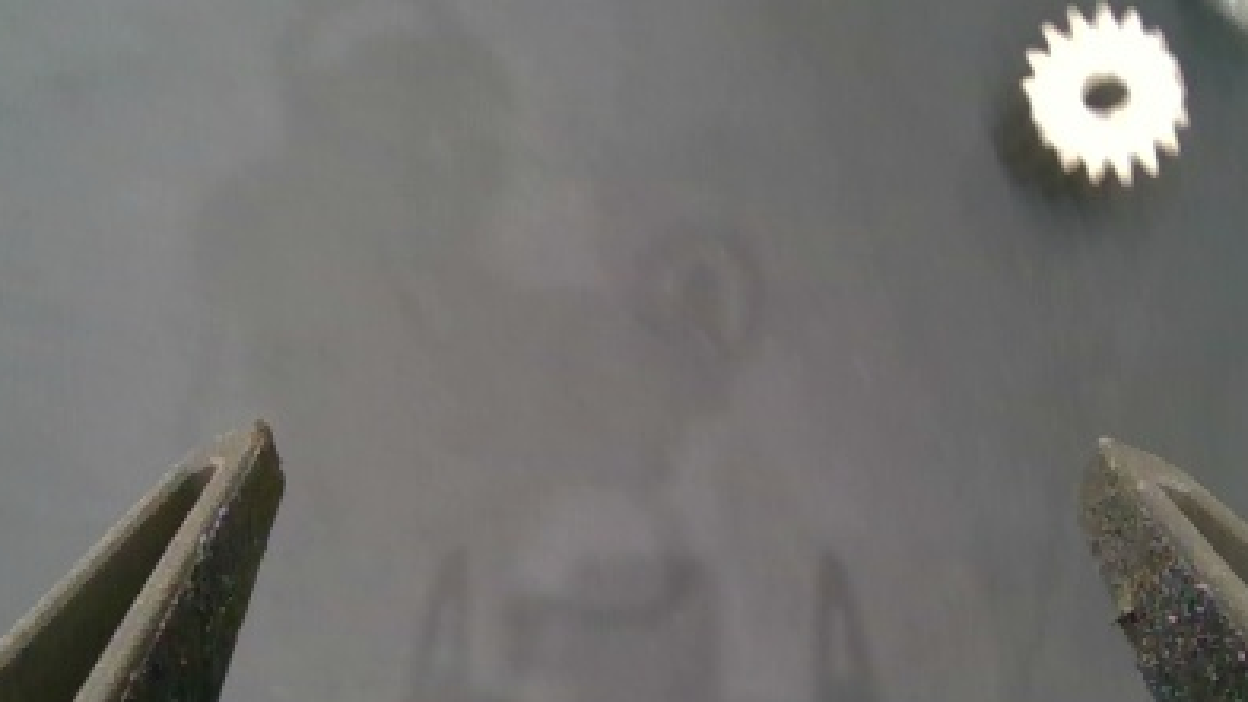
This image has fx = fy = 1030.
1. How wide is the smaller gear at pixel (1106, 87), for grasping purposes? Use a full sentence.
Edge to edge, the smaller gear at pixel (1106, 87) spans 4.3 centimeters.
